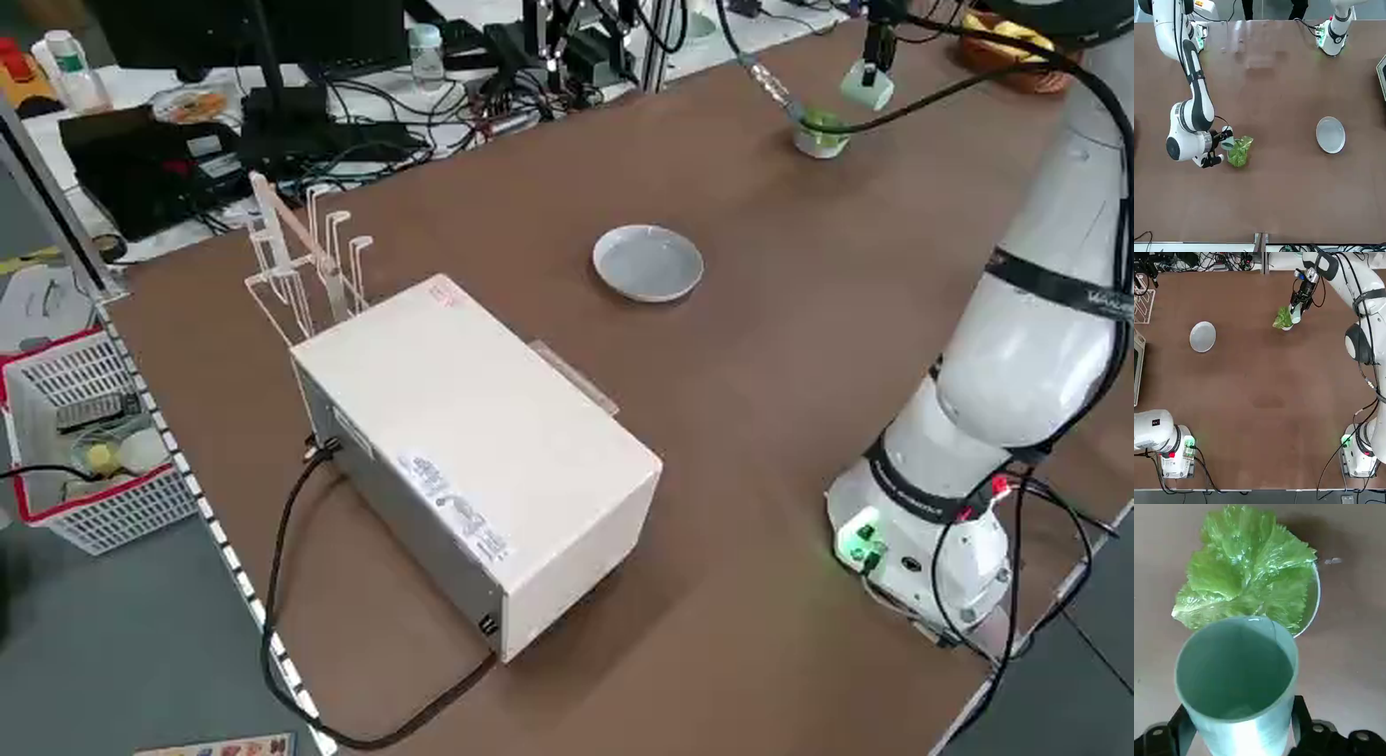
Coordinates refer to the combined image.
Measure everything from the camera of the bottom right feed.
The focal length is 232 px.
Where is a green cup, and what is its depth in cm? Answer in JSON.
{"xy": [1236, 684], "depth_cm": 17.4}
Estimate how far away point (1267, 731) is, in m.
0.12
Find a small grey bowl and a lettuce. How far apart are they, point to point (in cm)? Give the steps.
Small grey bowl: at (1314, 597), depth ≈ 19.9 cm
Lettuce: at (1246, 567), depth ≈ 21.0 cm
Difference across the image ≈ 6.6 cm
Depth difference = 21.0 - 19.9 = 1.1 cm
Distance = sqrt(difference across the image^2 + depth difference^2) = sqrt(6.6^2 + 1.1^2) = 6.7 cm
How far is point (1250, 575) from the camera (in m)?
0.21
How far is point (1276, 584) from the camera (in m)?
0.21
